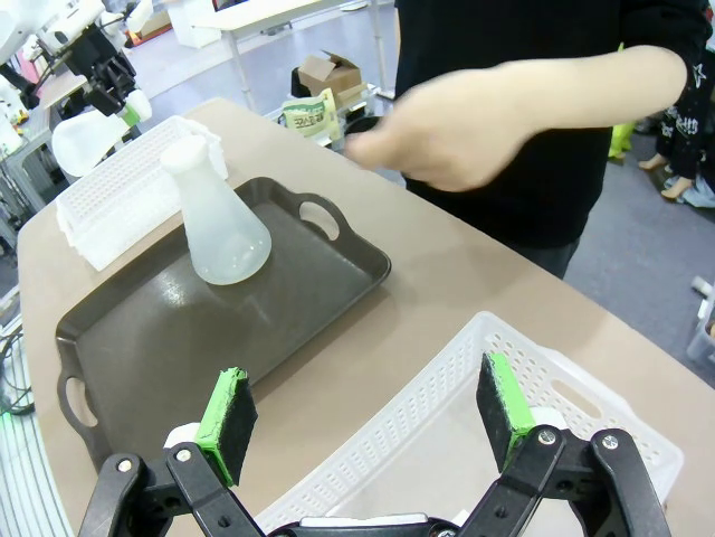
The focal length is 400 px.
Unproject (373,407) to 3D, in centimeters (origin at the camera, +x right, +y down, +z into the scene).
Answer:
(1.4, 12.1, 36.1)

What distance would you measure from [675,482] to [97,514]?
422mm

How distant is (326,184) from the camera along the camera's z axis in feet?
1.912

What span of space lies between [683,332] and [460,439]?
1408mm

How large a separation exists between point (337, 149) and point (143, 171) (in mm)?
1594

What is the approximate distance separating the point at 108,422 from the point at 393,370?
325 millimetres

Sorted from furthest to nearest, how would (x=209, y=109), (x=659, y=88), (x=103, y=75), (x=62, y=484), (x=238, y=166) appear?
(x=209, y=109) → (x=238, y=166) → (x=103, y=75) → (x=62, y=484) → (x=659, y=88)

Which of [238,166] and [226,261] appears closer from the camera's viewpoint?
[226,261]

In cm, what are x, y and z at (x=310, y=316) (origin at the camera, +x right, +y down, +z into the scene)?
(-5.2, 4.2, 43.4)

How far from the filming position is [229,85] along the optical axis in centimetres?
329.4

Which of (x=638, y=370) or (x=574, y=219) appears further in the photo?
(x=574, y=219)

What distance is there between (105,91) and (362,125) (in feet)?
6.414

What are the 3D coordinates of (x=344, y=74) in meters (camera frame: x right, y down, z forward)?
(-0.076, -1.103, 2.023)

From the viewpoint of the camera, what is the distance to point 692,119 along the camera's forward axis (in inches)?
50.49

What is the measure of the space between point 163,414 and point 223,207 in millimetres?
232

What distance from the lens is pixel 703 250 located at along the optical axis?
4.477ft

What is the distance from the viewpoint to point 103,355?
437 mm

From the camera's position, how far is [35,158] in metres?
2.060

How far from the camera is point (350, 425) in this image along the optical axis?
1.156 ft

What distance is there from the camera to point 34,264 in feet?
1.962

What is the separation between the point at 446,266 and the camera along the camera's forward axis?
1.487 ft

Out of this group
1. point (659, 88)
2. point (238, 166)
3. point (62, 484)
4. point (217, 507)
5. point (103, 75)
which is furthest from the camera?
point (238, 166)

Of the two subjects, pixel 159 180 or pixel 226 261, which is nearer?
pixel 226 261
